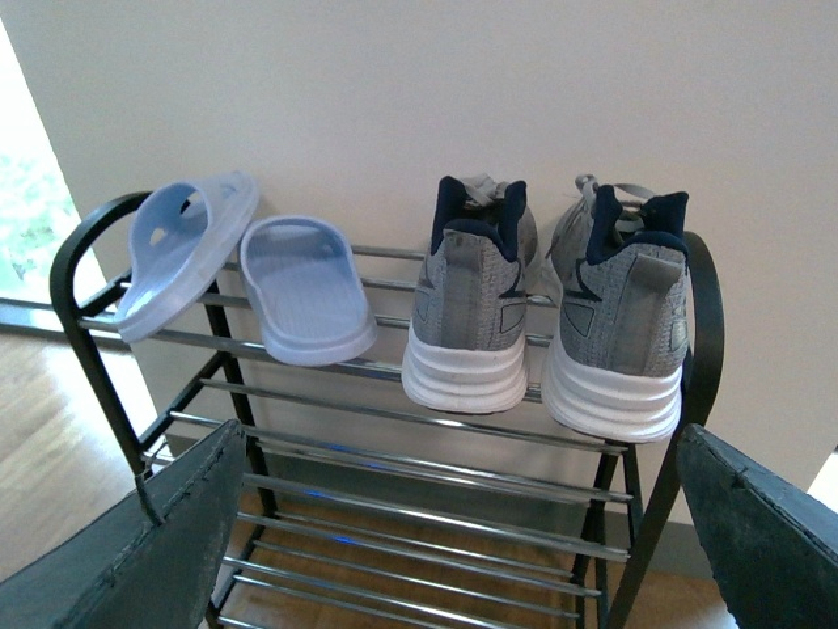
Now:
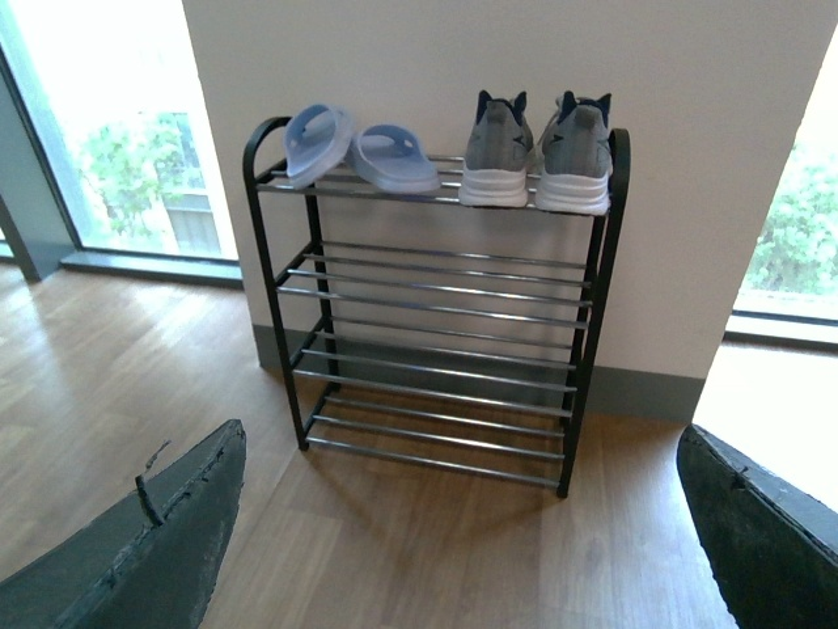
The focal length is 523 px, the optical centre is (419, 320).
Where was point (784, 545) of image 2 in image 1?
on the gripper
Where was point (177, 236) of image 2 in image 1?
hidden
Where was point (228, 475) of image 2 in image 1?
on the gripper
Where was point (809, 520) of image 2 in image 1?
on the gripper
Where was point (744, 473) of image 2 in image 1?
on the gripper
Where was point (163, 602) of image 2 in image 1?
on the gripper
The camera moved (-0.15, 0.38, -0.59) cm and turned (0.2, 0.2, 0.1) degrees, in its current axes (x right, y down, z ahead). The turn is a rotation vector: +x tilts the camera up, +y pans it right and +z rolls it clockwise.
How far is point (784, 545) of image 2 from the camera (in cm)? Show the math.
In image 1: it moves with the camera, so can't triangulate
Estimated depth ≈ 7.4 cm
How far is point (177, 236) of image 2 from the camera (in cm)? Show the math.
In image 1: hidden, so can't triangulate
Estimated depth ≈ 161.6 cm
